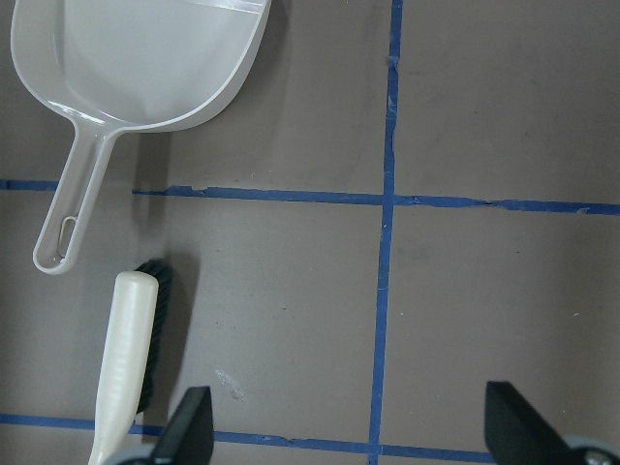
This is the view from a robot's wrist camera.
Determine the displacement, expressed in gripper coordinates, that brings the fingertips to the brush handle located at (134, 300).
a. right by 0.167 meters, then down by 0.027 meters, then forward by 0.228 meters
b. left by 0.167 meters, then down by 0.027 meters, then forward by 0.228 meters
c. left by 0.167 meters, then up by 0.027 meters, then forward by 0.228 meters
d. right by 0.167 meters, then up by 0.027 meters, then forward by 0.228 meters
b. left by 0.167 meters, then down by 0.027 meters, then forward by 0.228 meters
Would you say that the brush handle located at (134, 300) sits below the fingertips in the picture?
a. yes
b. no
b. no
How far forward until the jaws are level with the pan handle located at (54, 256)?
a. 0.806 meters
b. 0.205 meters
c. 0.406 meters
b. 0.205 meters
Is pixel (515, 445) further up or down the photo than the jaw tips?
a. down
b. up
a. down
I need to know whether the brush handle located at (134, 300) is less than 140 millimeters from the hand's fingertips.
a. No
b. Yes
a. No
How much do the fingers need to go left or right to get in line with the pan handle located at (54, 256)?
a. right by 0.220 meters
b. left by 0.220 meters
b. left by 0.220 meters
